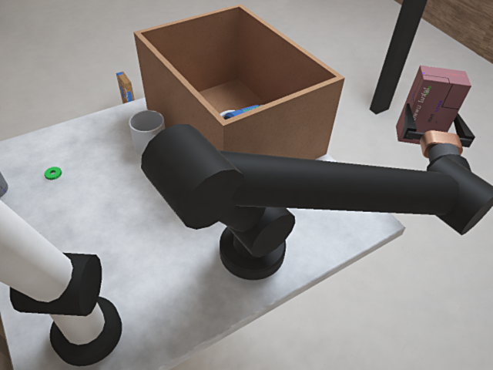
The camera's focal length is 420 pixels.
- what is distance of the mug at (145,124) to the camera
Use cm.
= 102.8
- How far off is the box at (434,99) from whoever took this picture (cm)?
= 89.5
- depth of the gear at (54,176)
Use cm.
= 94.4
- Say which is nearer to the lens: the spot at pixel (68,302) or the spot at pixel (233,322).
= spot at pixel (68,302)
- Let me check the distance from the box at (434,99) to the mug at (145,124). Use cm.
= 67.1
